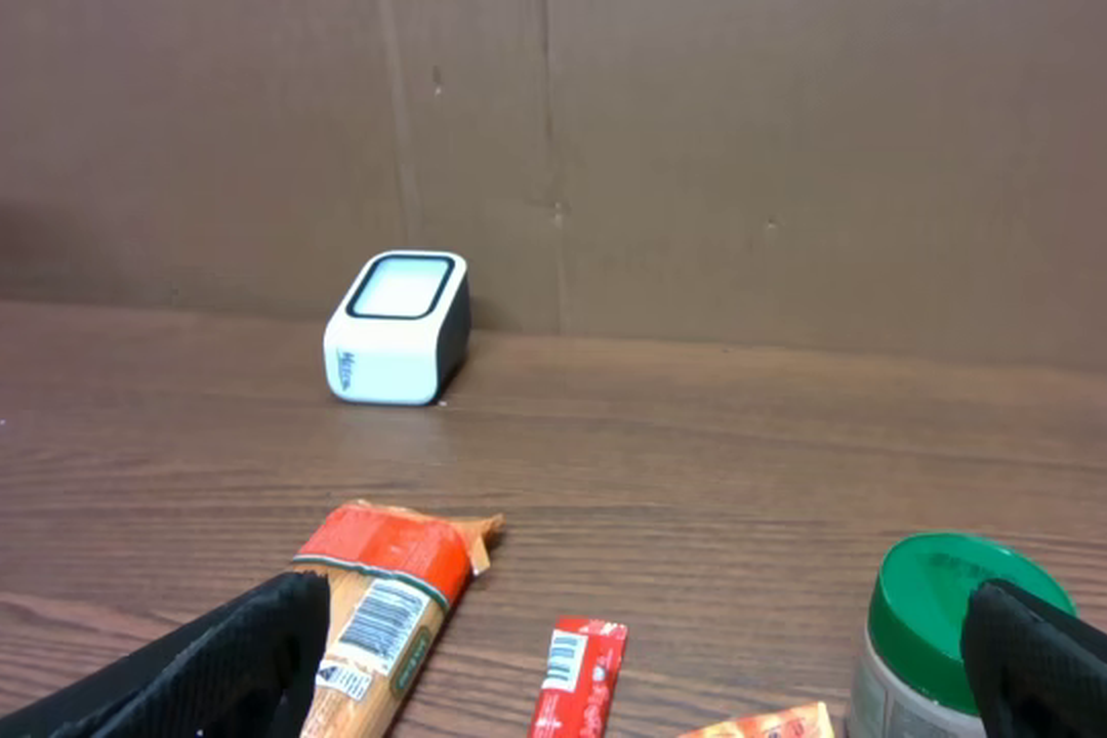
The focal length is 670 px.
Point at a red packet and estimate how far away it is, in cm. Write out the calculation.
Location: (587, 642)
Opposite edges: (547, 674), (611, 689)
Span in pixels = √((611 − 547)² + (689 − 674)²) = 66 px
Actual span ≈ 2.8 cm
Depth = focal length × actual span ÷ span in pixels = 670 × 2.8 ÷ 66 = 28.4 cm
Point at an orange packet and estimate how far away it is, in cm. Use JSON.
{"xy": [396, 556], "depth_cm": 32.0}
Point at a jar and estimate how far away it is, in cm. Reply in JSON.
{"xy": [911, 700], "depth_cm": 22.3}
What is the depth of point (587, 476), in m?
0.435
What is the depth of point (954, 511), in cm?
40.4
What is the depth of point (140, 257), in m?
0.693
